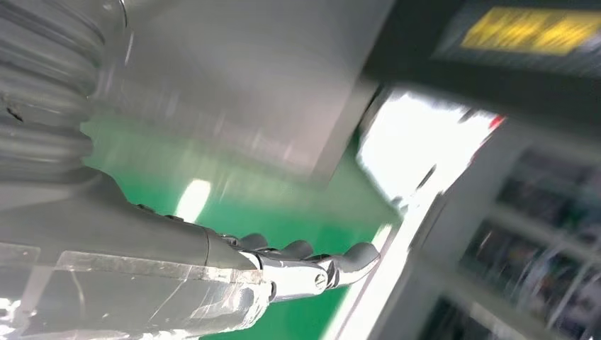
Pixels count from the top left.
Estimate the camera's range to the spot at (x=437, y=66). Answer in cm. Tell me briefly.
The z-distance from the camera to the spot at (x=437, y=66) is 33.5cm.
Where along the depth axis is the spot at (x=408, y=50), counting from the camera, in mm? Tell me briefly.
The estimated depth of the spot at (x=408, y=50) from the camera is 363mm.
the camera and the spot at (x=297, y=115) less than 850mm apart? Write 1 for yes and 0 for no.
1
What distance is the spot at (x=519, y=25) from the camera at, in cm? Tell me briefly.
The spot at (x=519, y=25) sits 29.1cm from the camera.
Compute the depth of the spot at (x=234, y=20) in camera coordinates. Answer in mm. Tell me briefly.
In camera coordinates, the spot at (x=234, y=20) has a depth of 284mm.
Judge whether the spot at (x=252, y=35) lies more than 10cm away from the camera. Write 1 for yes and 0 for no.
1
